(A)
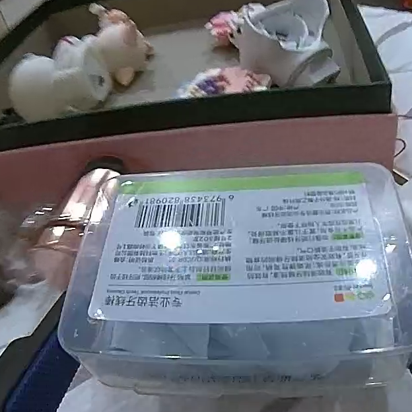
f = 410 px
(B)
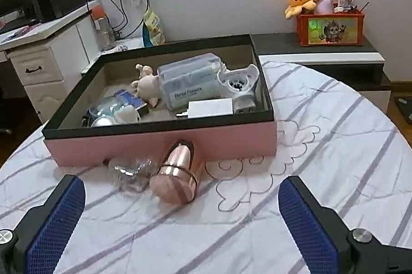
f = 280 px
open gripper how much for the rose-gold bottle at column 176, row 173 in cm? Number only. 4.1
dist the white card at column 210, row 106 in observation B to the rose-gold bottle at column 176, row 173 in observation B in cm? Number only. 8.8
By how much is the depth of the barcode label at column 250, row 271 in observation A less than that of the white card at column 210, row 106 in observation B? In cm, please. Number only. 21.7
